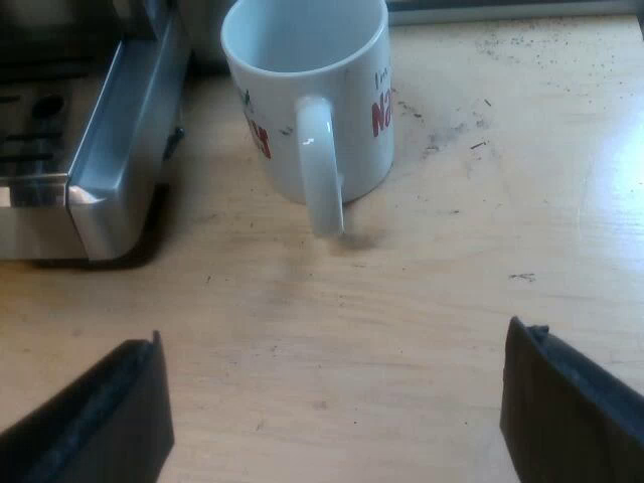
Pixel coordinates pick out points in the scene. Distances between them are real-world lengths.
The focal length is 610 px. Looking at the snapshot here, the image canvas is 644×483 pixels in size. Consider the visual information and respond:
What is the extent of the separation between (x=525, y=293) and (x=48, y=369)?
24.3 cm

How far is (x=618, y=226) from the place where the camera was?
321mm

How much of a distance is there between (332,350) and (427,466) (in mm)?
70

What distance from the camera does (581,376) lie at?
0.290 ft

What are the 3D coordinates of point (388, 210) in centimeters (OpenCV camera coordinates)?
(3.3, -2.3, 34.6)

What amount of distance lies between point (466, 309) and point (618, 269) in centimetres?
7.8

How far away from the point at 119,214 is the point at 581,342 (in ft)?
0.77

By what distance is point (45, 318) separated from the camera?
33.4cm

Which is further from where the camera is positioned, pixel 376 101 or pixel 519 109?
pixel 519 109

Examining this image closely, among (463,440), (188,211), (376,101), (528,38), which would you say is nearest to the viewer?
(463,440)

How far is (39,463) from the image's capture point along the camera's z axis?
0.234 feet

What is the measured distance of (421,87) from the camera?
1.316 ft

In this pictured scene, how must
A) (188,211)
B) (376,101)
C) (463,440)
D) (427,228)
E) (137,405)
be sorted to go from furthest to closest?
(188,211), (427,228), (376,101), (463,440), (137,405)

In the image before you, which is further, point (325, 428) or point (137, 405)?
point (325, 428)

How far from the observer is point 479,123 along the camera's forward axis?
376 mm

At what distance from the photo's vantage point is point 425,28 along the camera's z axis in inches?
17.10

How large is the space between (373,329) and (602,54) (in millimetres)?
242

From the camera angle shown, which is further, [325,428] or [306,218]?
[306,218]

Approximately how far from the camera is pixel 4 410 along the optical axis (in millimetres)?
305

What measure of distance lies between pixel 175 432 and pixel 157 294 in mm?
80

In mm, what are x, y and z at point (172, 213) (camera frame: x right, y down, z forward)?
(-94, -23, 365)

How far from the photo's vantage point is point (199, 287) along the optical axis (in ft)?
1.09

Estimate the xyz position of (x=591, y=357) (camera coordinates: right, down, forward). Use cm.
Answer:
(11.8, 4.8, 28.2)
